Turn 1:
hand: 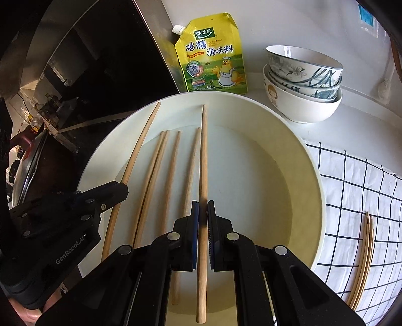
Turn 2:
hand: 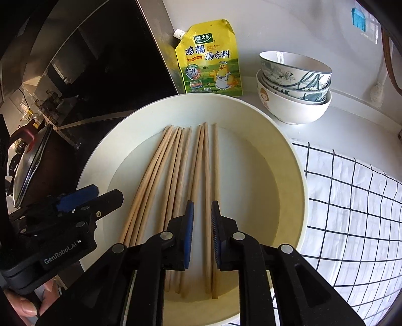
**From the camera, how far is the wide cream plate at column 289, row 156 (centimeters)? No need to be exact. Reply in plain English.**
The z-distance from the camera to the wide cream plate at column 289, row 156 is 14 cm.

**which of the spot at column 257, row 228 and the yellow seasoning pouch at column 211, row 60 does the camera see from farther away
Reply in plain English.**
From the camera's viewpoint, the farther of the spot at column 257, row 228 and the yellow seasoning pouch at column 211, row 60 is the yellow seasoning pouch at column 211, row 60.

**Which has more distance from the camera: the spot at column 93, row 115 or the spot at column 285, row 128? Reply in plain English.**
Of the spot at column 285, row 128 and the spot at column 93, row 115, the one farther from the camera is the spot at column 93, row 115.

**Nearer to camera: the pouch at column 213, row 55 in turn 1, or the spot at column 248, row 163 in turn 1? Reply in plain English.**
Between the pouch at column 213, row 55 in turn 1 and the spot at column 248, row 163 in turn 1, the one closer to the camera is the spot at column 248, row 163 in turn 1.

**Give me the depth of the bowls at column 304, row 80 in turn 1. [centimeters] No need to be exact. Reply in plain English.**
The distance from the camera to the bowls at column 304, row 80 in turn 1 is 13 cm.

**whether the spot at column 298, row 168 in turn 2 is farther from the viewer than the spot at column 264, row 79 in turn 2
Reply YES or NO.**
NO

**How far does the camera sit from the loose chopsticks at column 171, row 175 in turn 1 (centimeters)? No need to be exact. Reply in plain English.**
The camera is separated from the loose chopsticks at column 171, row 175 in turn 1 by 20 cm.

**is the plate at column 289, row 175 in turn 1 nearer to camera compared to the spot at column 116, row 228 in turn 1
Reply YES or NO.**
YES

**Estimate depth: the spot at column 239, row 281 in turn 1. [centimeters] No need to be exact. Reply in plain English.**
From the lens, the spot at column 239, row 281 in turn 1 is about 5 cm away.

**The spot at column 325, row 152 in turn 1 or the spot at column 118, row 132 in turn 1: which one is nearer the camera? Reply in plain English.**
Of the spot at column 325, row 152 in turn 1 and the spot at column 118, row 132 in turn 1, the one in front from the camera's view is the spot at column 325, row 152 in turn 1.

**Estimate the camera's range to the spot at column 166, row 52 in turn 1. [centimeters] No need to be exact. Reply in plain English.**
The distance between the lens and the spot at column 166, row 52 in turn 1 is 20 cm.

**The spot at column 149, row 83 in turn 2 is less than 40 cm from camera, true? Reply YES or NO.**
YES

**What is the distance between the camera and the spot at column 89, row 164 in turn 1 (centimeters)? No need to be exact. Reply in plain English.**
The camera sees the spot at column 89, row 164 in turn 1 at a depth of 19 cm.

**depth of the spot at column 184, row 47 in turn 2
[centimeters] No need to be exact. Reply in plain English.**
Along the camera's viewing axis, the spot at column 184, row 47 in turn 2 is 24 cm out.

